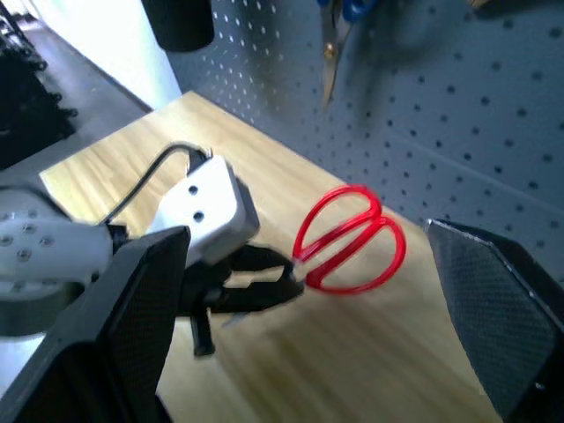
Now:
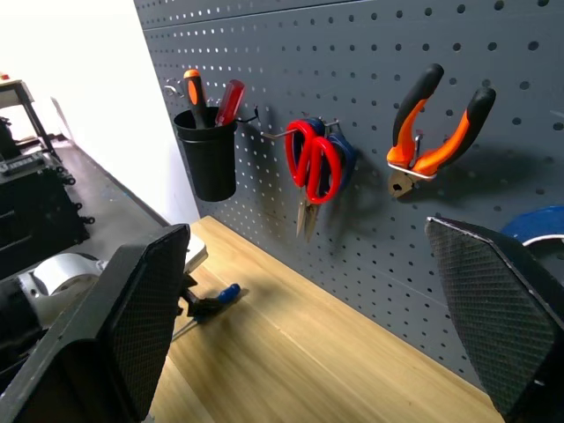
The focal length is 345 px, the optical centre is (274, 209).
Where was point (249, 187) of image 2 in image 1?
[236, 39]
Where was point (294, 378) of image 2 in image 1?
hidden
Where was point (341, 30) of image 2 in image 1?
out of view
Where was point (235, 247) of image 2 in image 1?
[223, 126]
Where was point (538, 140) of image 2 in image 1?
out of view
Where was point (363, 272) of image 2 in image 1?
[394, 150]
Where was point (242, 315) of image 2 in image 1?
hidden
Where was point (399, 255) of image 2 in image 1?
[456, 118]
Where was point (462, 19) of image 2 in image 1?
out of view
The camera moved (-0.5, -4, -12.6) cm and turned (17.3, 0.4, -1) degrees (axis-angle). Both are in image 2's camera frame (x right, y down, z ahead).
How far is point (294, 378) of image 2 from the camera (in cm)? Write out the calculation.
In image 1: hidden, so can't triangulate
Estimated depth ~ 42.9 cm
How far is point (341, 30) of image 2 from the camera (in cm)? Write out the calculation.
In image 1: out of view, so can't triangulate
Estimated depth ~ 31.3 cm
